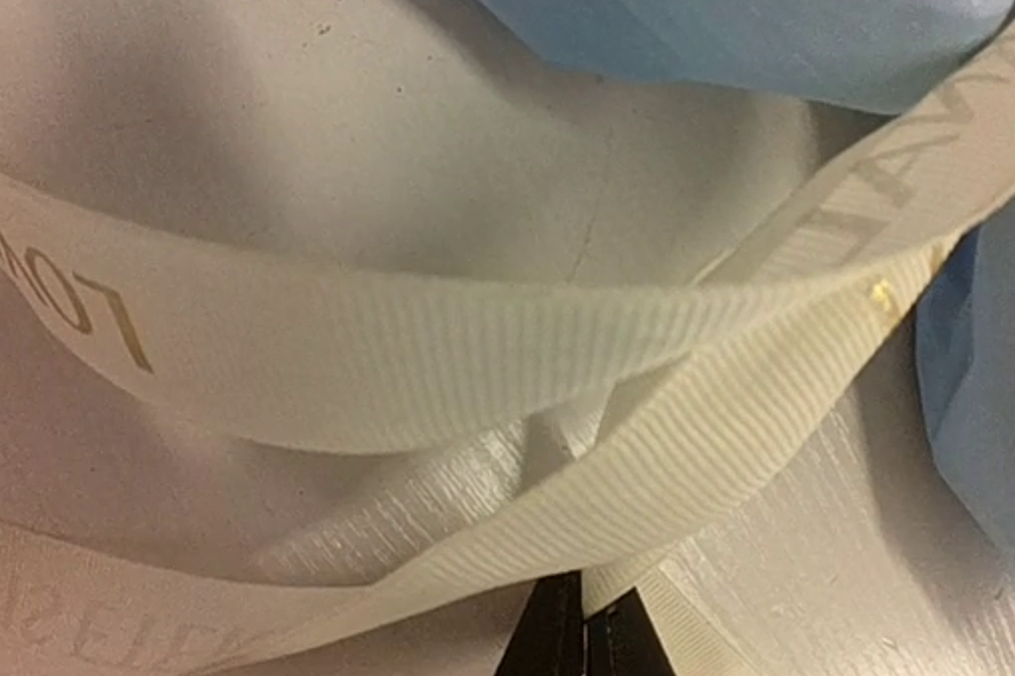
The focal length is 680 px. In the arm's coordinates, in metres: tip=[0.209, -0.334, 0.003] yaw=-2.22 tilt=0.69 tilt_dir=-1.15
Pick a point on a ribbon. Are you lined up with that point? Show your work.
Ribbon: at (572, 482)
Where the gripper would land if lowered straight down: (582, 583)
Gap right in the picture ≈ -0.018 m
Gap up in the picture ≈ 0.027 m
Picture right, in the arm's axes = (cos(yaw), sin(yaw)) = (cos(-2.22), sin(-2.22)) = (-0.605, -0.797)
Picture up, in the arm's axes = (-sin(yaw), cos(yaw)) = (0.797, -0.605)
Move = gap right * picture right + gap up * picture up = -0.018 * (-0.605, -0.797) + 0.027 * (0.797, -0.605) = (0.032, -0.002) m
Goal = tip + move = (0.209, -0.334) + (0.032, -0.002) = (0.241, -0.336) m
Length of the move = sqrt(0.032^2 + (-0.002)^2) = 0.032 m
Lined up (within 0.02 m)? 0.032 >= 0.02, so no
